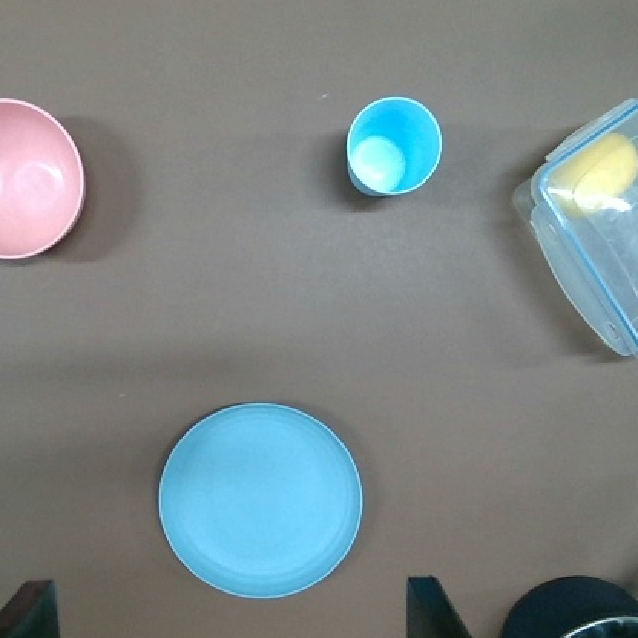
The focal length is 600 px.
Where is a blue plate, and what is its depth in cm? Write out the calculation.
Pixel: (259, 500)
Opposite edges: (158, 501), (362, 501)
Apparent size = 362 - 158 = 204 px
True size ≈ 20.4 cm
Distance from the camera = focal length * true size / apparent size = 600 * 20.4 / 204 = 60.0 cm
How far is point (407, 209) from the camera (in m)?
0.567
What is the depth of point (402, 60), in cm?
54.8
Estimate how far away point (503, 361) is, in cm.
58.4
